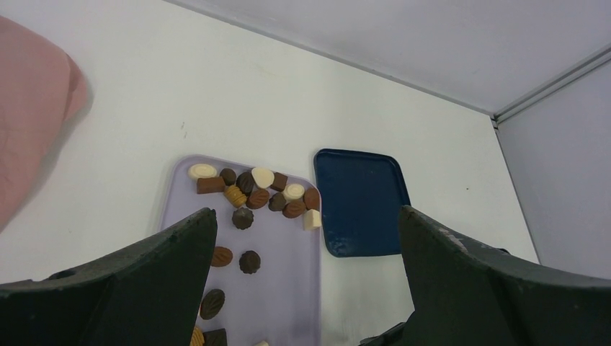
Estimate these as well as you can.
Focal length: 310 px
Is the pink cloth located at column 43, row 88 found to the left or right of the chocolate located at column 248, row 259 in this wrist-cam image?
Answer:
left
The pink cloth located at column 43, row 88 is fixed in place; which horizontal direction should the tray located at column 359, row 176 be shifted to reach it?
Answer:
left
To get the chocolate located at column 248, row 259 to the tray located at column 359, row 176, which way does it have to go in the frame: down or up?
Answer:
up
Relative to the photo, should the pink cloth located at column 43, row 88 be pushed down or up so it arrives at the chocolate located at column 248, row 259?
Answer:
down
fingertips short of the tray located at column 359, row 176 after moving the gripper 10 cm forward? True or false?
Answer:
true
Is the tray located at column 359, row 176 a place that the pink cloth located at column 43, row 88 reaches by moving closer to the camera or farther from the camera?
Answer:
farther
